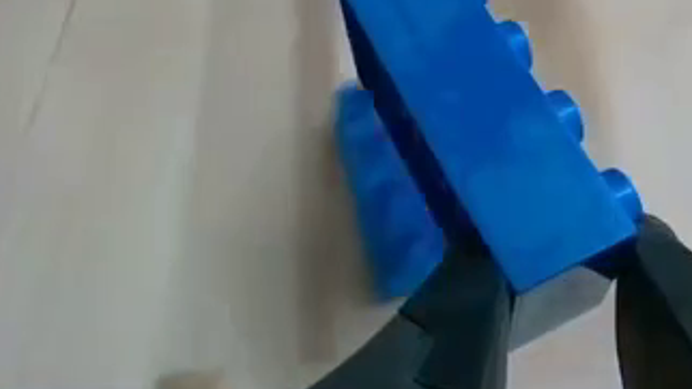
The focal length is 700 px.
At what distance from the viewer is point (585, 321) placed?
0.626ft

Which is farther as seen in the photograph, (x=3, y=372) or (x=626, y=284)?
(x=3, y=372)

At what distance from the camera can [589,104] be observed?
0.741ft

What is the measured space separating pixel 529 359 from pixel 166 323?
9.6 centimetres

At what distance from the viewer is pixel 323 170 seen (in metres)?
0.216

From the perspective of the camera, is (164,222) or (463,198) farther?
(164,222)

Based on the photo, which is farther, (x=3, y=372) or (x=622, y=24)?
(x=622, y=24)

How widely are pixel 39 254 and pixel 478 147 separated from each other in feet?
0.487

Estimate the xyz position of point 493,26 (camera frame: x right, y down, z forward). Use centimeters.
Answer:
(2.3, -2.7, 10.6)

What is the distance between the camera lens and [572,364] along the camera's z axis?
7.29 inches

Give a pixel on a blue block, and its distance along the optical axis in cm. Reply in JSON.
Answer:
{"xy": [482, 166], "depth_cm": 9.6}

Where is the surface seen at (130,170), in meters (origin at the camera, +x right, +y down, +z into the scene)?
(-0.062, -0.008, 0.217)

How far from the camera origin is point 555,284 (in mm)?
90

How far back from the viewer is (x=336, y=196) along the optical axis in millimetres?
212

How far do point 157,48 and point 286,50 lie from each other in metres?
0.042

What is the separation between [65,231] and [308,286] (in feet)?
0.226

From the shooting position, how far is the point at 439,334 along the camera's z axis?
71 millimetres

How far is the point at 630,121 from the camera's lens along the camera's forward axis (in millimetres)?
222
